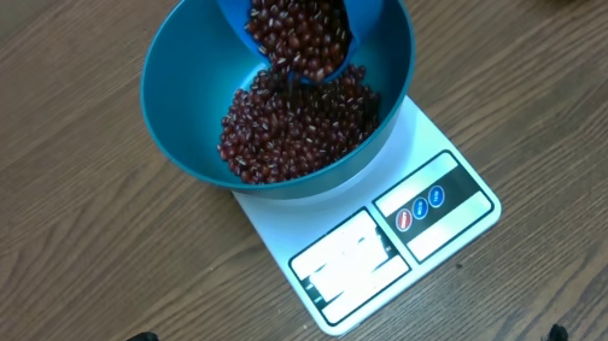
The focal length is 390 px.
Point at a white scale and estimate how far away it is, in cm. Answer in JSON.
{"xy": [368, 234], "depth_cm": 27.5}
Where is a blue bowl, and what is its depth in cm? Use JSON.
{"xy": [202, 64], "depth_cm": 27.6}
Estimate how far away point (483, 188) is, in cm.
27.5
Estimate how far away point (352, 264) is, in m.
0.270
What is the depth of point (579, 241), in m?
0.271
